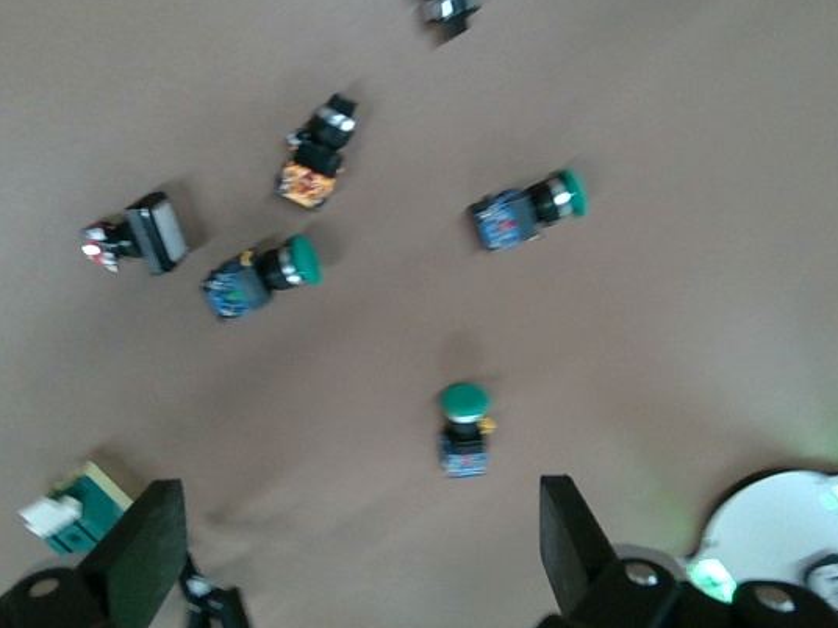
Query: In the gripper's own frame, what is the left/right and up/down move toward the green push buttons at column 524, row 213?
Result: The move is 10.1 cm to the right and 6.7 cm up.
Query: How far ahead along the tool axis is the green push buttons at column 524, row 213 from the TCP?
Result: Roughly 27.9 cm ahead of the tips.
